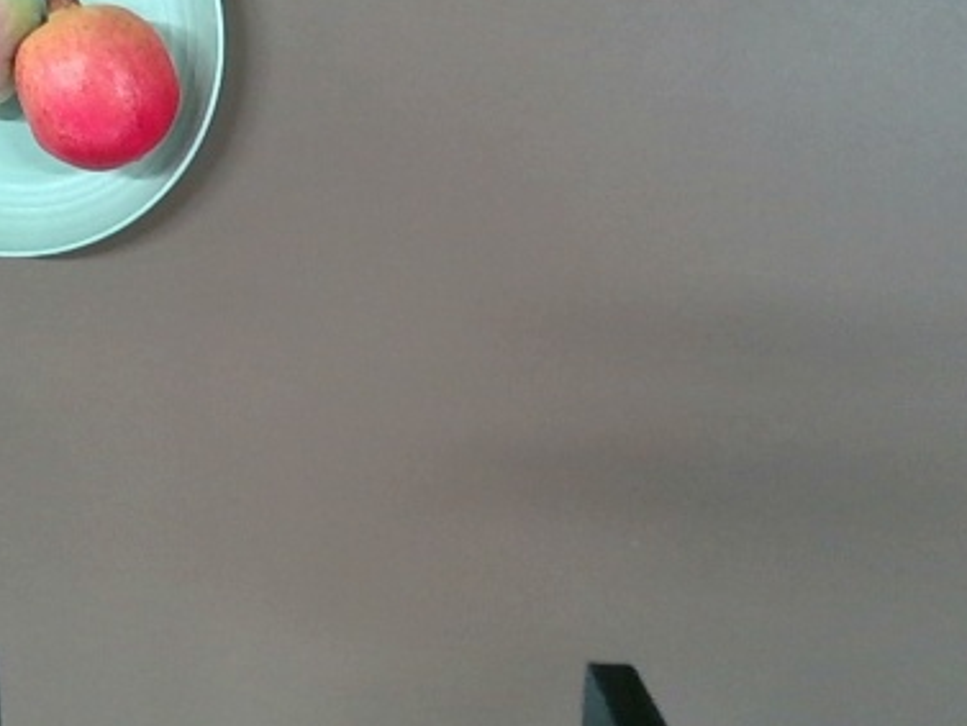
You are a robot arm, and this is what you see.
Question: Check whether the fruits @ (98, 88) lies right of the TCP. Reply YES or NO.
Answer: NO.

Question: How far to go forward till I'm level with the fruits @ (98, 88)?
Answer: 30.8 cm.

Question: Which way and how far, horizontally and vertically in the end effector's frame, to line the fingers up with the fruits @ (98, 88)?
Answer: Left 10.9 cm / up 13.1 cm.

